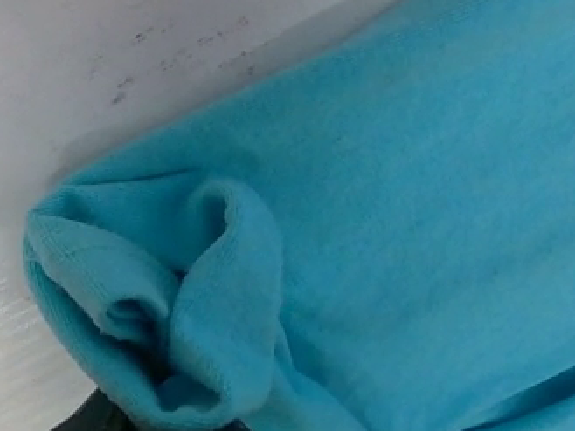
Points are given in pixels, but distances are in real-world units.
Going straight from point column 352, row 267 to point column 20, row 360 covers 7.7 cm.
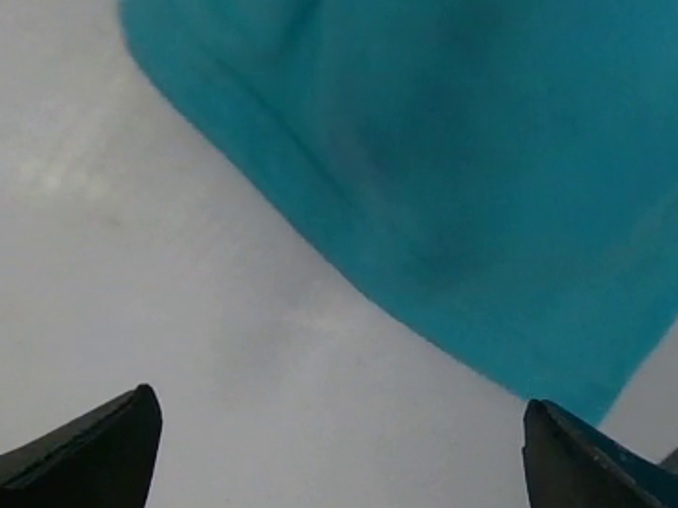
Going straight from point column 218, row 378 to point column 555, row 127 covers 13.2 cm.
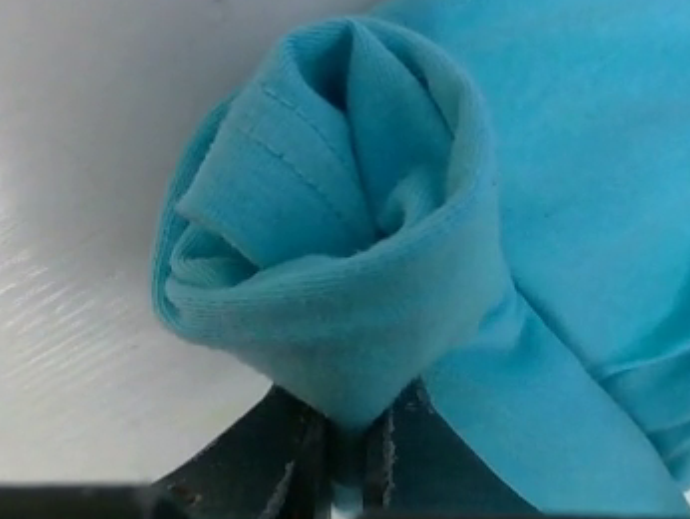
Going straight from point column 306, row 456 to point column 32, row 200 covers 6.6 cm.
